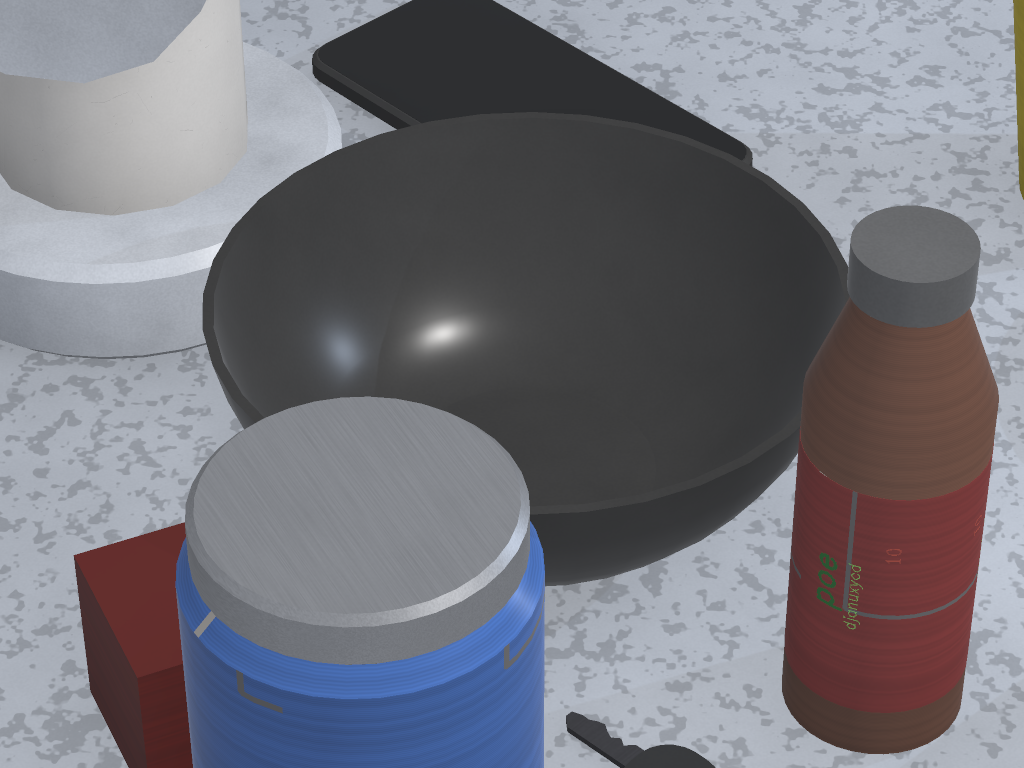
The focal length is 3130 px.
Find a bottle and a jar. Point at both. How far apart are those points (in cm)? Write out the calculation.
Bottle: at (891, 491), depth ≈ 74.2 cm
Jar: at (362, 595), depth ≈ 66.4 cm
Gap across the image ≈ 12.3 cm
Depth gap = 74.2 - 66.4 = 7.8 cm
Total distance = sqrt(gap across the image^2 + depth gap^2) = sqrt(12.3^2 + 7.8^2) = 14.6 cm
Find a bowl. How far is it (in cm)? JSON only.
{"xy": [545, 314], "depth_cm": 91.6}
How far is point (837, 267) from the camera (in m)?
0.850
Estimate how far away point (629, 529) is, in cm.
78.4
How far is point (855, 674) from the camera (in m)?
0.782
